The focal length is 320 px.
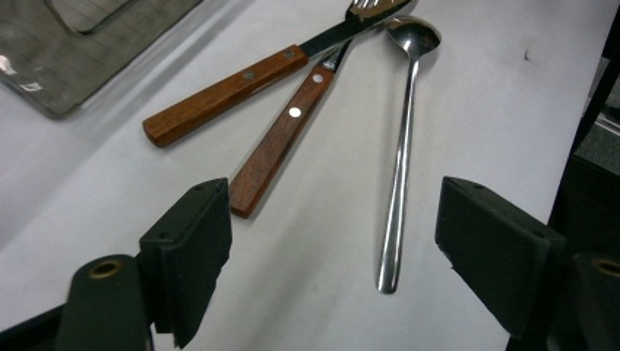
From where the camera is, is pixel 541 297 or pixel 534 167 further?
pixel 534 167

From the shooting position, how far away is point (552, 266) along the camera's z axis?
65 mm

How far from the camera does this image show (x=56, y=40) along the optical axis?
13.9 cm

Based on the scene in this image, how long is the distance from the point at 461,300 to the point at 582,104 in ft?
0.52

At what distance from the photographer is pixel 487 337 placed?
5.80 inches

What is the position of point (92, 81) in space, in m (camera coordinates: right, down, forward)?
(-0.115, -0.050, 0.167)

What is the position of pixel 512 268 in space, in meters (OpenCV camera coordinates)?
(0.046, 0.021, 0.072)

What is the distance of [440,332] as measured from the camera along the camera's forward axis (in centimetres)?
14.6

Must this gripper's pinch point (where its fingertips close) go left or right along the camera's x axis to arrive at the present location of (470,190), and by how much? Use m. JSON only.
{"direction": "right", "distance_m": 0.035}

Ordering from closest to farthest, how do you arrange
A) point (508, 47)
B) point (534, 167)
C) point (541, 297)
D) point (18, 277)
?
point (541, 297) → point (18, 277) → point (534, 167) → point (508, 47)

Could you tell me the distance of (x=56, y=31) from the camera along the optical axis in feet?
0.45

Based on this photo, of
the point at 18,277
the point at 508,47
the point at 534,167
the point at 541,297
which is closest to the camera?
the point at 541,297

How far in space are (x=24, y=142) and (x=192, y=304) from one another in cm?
15.6

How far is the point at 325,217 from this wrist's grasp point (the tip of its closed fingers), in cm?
5.0

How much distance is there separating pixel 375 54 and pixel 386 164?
0.08 meters

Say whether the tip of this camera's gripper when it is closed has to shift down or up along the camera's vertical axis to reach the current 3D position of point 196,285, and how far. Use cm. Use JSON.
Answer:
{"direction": "down", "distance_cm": 1.8}

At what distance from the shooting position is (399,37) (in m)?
0.20

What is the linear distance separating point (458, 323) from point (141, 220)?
0.522 ft

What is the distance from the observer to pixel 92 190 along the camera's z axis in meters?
0.16

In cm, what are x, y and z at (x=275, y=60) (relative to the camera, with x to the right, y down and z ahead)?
(-2.0, -6.6, 18.1)

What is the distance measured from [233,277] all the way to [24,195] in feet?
0.36

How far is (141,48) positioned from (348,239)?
16.0cm

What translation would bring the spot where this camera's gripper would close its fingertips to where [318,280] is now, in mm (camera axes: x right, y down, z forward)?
(-6, 42, 36)

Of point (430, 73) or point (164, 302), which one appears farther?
point (430, 73)

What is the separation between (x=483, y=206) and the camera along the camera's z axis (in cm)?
8.1

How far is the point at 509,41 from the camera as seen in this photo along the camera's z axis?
221 millimetres

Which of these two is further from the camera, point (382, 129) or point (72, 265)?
point (382, 129)
